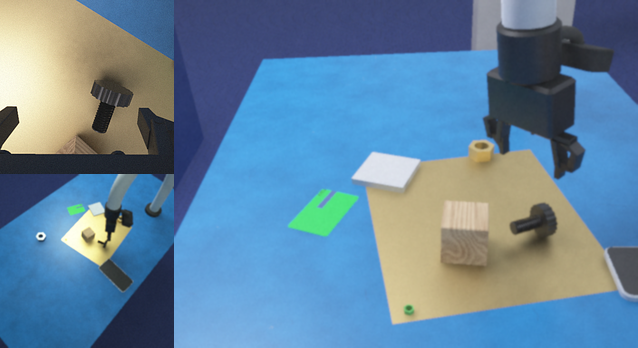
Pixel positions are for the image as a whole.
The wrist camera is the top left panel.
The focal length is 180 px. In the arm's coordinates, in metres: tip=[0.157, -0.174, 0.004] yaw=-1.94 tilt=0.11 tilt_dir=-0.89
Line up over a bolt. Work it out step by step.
Bolt: pixel (110, 97)
Spot straight below the gripper: (81, 83)
Error right in the picture: about 0.025 m
Error up in the picture: about -0.003 m
Picture right, in the arm's axes = (cos(yaw), sin(yaw)) = (cos(-1.94), sin(-1.94)) = (-0.361, -0.933)
Picture up, in the arm's axes = (-sin(yaw), cos(yaw)) = (0.933, -0.361)
Move = error right * picture right + error up * picture up = 0.025 * (-0.361, -0.933) + (-0.003) * (0.933, -0.361) = (-0.012, -0.022) m
New position = tip + move = (0.157, -0.174) + (-0.012, -0.022) = (0.145, -0.196) m
Length of the move = sqrt((-0.012)^2 + (-0.022)^2) = 0.025 m
Lined up before the move (within 0.02 m)? 0.025 >= 0.02, so no
